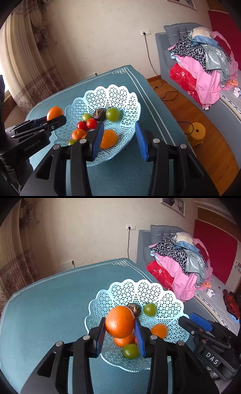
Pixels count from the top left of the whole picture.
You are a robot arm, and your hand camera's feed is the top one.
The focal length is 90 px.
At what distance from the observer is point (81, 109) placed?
26.1 cm

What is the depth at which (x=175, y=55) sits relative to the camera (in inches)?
41.53

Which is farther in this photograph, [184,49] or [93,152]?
[184,49]

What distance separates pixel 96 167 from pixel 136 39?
1.546 m

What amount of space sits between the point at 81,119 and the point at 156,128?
0.202 metres

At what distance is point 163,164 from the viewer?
0.158ft

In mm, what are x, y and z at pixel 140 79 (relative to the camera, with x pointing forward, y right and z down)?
(342, 80, -78)

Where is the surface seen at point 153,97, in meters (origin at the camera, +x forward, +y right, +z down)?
(0.258, 0.099, -0.005)

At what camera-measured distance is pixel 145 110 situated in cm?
22.9

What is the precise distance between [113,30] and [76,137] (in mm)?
1417

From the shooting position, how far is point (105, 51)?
124.6 centimetres

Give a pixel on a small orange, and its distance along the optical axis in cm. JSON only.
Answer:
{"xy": [109, 138], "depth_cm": 15.7}

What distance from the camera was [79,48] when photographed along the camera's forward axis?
1.126 metres

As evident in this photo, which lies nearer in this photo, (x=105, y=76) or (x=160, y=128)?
(x=160, y=128)

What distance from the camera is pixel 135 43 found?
1251 millimetres

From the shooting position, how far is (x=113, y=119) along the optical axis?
20.5cm

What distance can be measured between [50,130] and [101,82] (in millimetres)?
359

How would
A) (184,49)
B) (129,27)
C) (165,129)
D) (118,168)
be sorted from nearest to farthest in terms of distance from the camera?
(118,168), (165,129), (184,49), (129,27)
